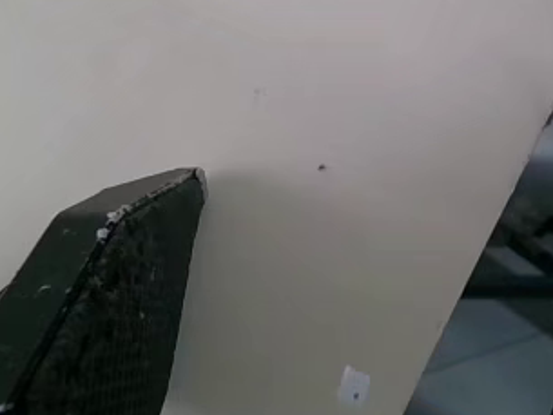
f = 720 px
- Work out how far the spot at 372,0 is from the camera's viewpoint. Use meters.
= 0.123
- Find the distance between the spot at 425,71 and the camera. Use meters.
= 0.121
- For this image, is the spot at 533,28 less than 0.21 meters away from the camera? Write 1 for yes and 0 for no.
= 1
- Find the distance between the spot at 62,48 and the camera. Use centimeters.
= 10.4
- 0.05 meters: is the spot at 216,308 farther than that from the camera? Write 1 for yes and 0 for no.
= 1
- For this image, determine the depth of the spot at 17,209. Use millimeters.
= 96
